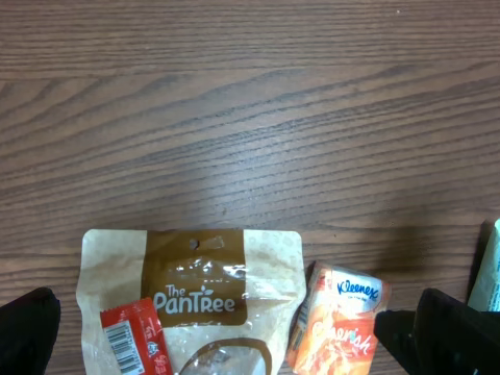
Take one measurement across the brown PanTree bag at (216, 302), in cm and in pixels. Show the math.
True size ~ 14.9 cm
Opposite edges: (78, 302), (300, 302)
Size in pixels = 300 - 78 = 222 px
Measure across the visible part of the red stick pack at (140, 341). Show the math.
True size ~ 3.0 cm
Opposite edges: (113, 350), (163, 334)
Size in pixels = sqrt((163 - 113)**2 + (350 - 334)**2) = 52 px
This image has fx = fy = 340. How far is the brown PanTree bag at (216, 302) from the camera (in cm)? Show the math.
Distance = focal length * true size / size in pixels = 340 * 14.9 / 222 = 22.8 cm
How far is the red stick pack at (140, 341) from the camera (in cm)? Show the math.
Distance = focal length * true size / size in pixels = 340 * 3.0 / 52 = 19.6 cm
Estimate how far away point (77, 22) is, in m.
0.24
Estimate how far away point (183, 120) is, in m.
0.25
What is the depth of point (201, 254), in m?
0.23
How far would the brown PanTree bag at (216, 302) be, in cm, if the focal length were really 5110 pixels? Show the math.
Distance = focal length * true size / size in pixels = 5110 * 14.9 / 222 = 343.0 cm
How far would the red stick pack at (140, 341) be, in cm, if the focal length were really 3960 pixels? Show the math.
Distance = focal length * true size / size in pixels = 3960 * 3.0 / 52 = 228.5 cm
